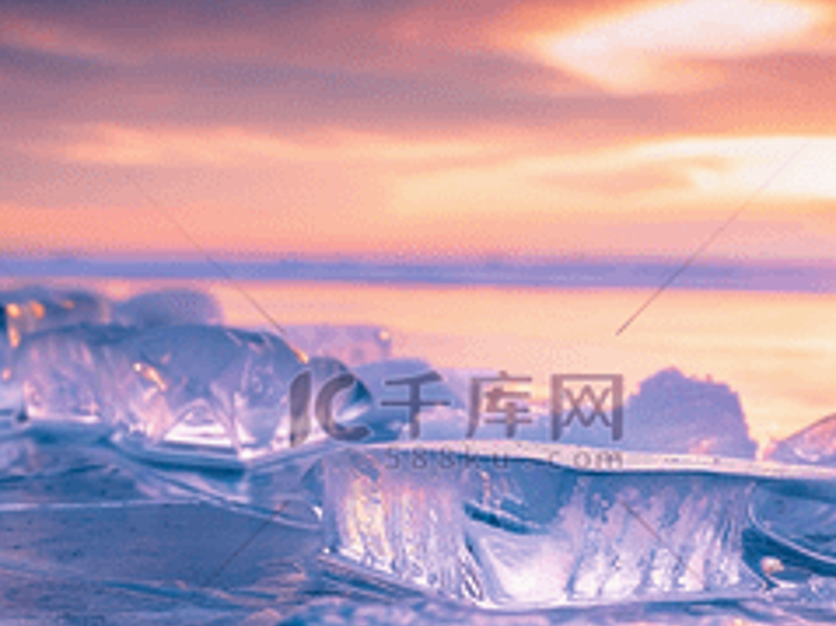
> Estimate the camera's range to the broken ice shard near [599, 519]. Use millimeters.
About 946 millimeters from the camera.
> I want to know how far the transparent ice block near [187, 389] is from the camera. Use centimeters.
The transparent ice block near [187, 389] sits about 151.2 centimeters away.
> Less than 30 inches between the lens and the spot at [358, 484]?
No.
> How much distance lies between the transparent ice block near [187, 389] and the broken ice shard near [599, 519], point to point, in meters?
~0.683 meters
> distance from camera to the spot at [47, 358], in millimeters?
Maybe 1707 millimeters.
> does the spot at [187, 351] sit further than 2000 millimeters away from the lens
No.
